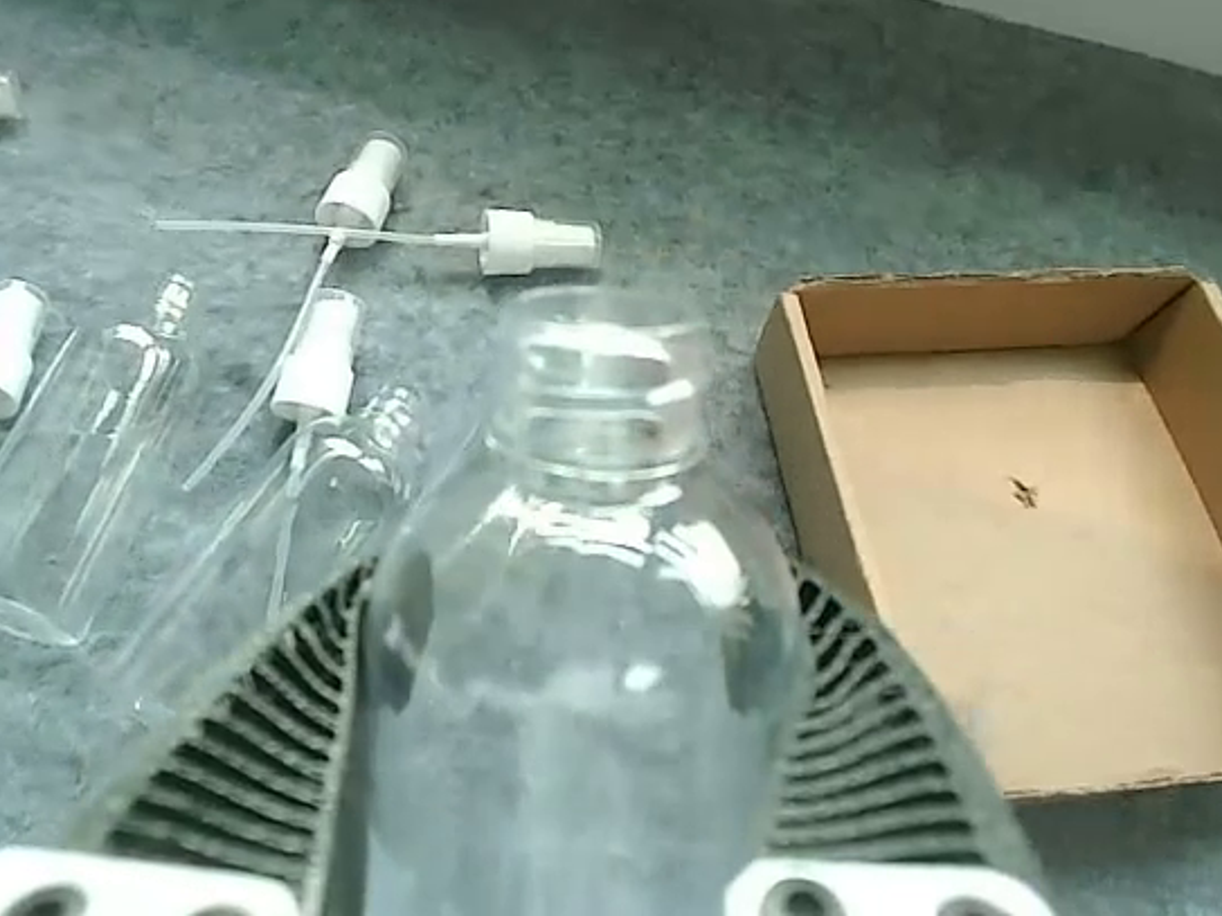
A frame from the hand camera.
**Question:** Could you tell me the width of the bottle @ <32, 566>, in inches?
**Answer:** Around 2.0 in, I'd say.

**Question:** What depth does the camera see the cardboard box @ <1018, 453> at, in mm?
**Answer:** The camera is 334 mm from the cardboard box @ <1018, 453>.

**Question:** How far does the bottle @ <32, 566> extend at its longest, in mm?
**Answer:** Somewhere around 114 mm.

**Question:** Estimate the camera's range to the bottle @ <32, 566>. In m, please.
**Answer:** About 0.283 m.

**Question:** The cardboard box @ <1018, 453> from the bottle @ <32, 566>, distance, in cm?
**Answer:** About 30.2 cm.

